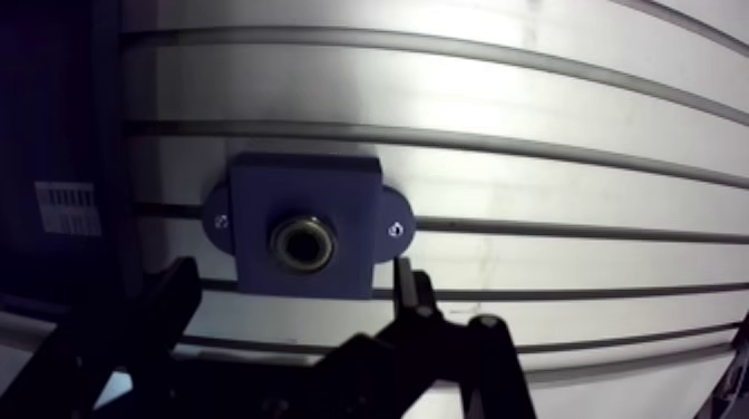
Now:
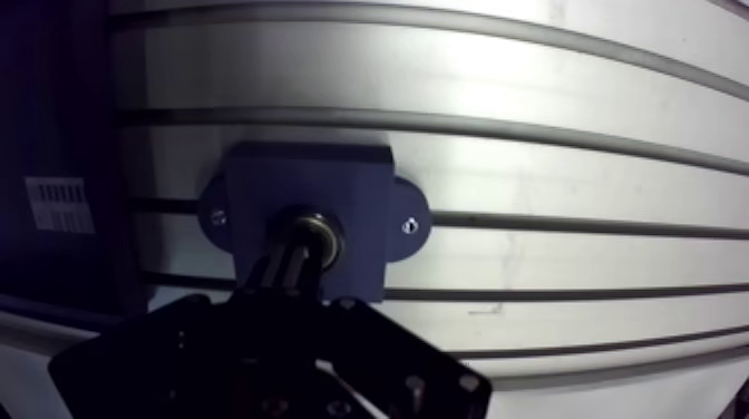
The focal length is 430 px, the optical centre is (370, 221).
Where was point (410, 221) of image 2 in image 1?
[396, 225]
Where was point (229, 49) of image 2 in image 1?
[233, 68]
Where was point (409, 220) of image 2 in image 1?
[395, 224]
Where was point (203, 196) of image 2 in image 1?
[207, 202]
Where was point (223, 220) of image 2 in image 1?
[225, 224]
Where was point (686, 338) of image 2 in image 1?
[659, 337]
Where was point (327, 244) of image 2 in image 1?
[321, 245]
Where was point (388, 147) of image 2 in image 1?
[376, 159]
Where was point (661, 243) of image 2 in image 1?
[631, 246]
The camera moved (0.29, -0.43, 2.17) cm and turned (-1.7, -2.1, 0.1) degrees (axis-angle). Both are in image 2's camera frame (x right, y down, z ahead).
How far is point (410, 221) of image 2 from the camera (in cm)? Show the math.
In image 1: (396, 225)
Lens distortion: small
With the camera's turn undone = (396, 225) rotated by (1.7, 2.1, -0.1) degrees = (412, 212)
Disparity in y = 212 - 221 = -9 px, too small to triangulate
Depth by eye ≈ 21.2 cm
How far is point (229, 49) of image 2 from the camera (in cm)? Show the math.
In image 1: (233, 68)
Lens distortion: too large to triangulate
Depth by eye ≈ 17.8 cm
